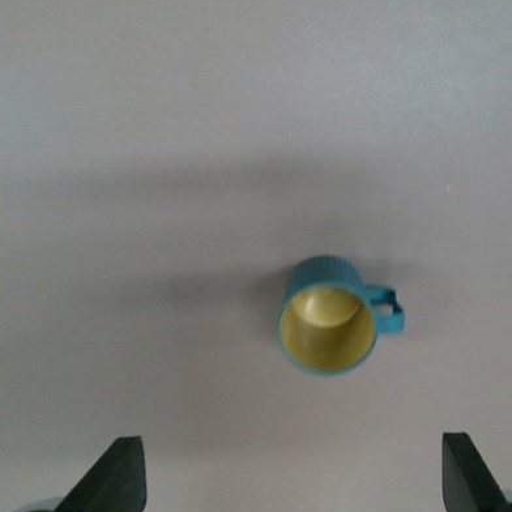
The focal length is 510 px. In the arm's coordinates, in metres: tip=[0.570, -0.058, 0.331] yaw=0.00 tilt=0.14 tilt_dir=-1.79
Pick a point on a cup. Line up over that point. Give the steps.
Cup: pixel (333, 316)
Spot straight below the gripper: (322, 235)
Offset right in the picture ≈ 0.010 m
Offset up in the picture ≈ -0.083 m
Picture right, in the arm's axes = (cos(yaw), sin(yaw)) = (cos(0.00), sin(0.00)) = (1.000, 0.000)
Picture up, in the arm's axes = (-sin(yaw), cos(yaw)) = (0.000, 1.000)
Move = offset right × picture right + offset up × picture up = 0.010 × (1.000, 0.000) + (-0.083) × (0.000, 1.000) = (0.010, -0.083) m
New position = tip + move = (0.570, -0.058) + (0.010, -0.083) = (0.580, -0.141) m
Length of the move = √(0.010² + (-0.083)²) = 0.084 m
Lined up already (within 0.02 m)? 0.084 ≥ 0.02, so no
